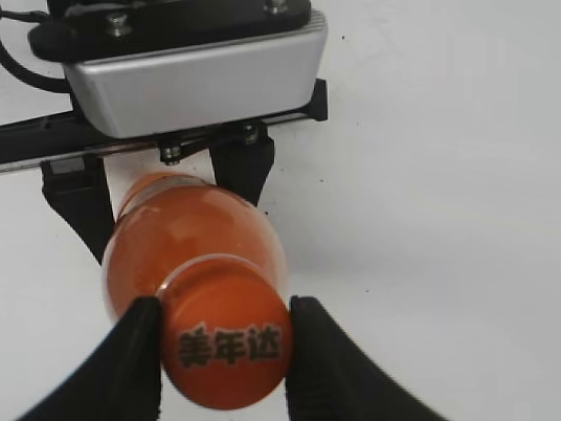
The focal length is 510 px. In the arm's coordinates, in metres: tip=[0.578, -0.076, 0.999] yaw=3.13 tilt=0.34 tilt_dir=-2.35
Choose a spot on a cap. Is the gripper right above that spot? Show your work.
Cap: at (226, 339)
Where the gripper would land: (226, 339)
Error right in the image ~ -0.003 m
Error up in the image ~ 0.006 m
Image right, in the arm's axes = (cos(yaw), sin(yaw)) = (cos(3.13), sin(3.13)) = (-1.000, 0.012)
Image up, in the arm's axes = (-sin(yaw), cos(yaw)) = (-0.012, -1.000)
Move = error right * image right + error up * image up = -0.003 * (-1.000, 0.012) + 0.006 * (-0.012, -1.000) = (0.003, -0.006) m
Target = tip + move = (0.578, -0.076) + (0.003, -0.006) = (0.581, -0.082) m
Length of the move = sqrt(0.003**2 + (-0.006)**2) = 0.007 m
Lined up (within 0.02 m)? 0.007 < 0.02, so yes
